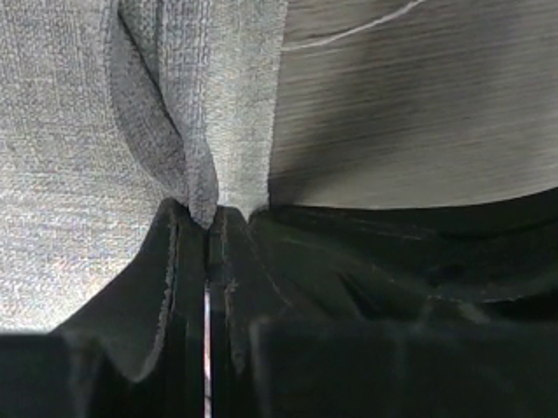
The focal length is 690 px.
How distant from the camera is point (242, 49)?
0.172 meters

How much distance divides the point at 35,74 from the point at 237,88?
0.170ft

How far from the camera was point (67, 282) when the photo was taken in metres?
0.215

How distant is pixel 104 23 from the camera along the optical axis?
150 millimetres

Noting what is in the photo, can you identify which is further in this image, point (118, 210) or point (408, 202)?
point (408, 202)

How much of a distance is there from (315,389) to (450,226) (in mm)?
147

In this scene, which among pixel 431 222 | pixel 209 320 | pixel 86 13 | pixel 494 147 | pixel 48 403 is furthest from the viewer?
pixel 494 147

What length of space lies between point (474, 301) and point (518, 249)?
0.052 feet

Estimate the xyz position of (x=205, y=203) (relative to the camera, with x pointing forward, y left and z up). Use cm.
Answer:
(14.1, 1.5, 0.1)

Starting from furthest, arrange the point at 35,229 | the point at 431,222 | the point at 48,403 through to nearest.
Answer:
the point at 35,229, the point at 431,222, the point at 48,403

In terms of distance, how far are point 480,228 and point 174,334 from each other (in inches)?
4.30

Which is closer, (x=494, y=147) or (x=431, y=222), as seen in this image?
(x=431, y=222)

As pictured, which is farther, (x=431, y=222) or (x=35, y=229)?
(x=35, y=229)

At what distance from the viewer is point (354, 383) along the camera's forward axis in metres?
0.034

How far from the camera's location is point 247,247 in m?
0.112

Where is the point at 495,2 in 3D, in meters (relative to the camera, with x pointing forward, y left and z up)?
(0.191, -0.060, 0.057)

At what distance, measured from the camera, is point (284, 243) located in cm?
20.5

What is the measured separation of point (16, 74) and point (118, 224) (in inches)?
2.29

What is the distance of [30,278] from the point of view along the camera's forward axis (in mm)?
211

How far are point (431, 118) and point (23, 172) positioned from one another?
0.122m

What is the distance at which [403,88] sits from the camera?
0.666 ft

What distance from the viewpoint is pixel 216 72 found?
0.565 feet

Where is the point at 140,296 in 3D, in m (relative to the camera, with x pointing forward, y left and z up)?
(0.091, 0.018, -0.011)
